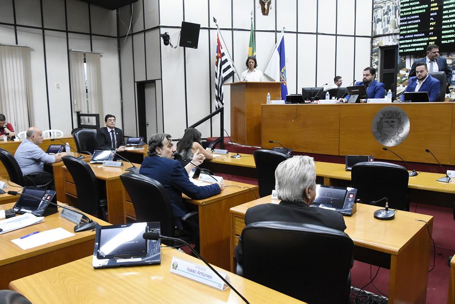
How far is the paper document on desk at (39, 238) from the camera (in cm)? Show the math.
Endpoints: (11, 241), (74, 234)
Physical size: about 36.1 cm
Size in the image = sqrt((74 - 11)^2 + (241 - 234)^2) = 63 px
Focal length: about 350 px
Depth = focal length * physical size / size in the image = 350 * 36.1 / 63 = 200.6 cm
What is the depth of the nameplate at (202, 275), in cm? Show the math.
Endpoints: (170, 266), (228, 286)
Physical size: about 25.5 cm
Size in the image = sqrt((228 - 170)^2 + (286 - 266)^2) = 61 px
Depth = focal length * physical size / size in the image = 350 * 25.5 / 61 = 146.3 cm
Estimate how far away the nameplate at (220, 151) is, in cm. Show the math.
Endpoints: (213, 151), (228, 152)
Physical size: about 21.6 cm
Size in the image = sqrt((228 - 213)^2 + (152 - 151)^2) = 15 px
Depth = focal length * physical size / size in the image = 350 * 21.6 / 15 = 504.0 cm
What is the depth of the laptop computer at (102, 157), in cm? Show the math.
Endpoints: (91, 156), (114, 156)
Physical size: about 29.5 cm
Size in the image = 114 - 91 = 23 px
Depth = focal length * physical size / size in the image = 350 * 29.5 / 23 = 448.9 cm
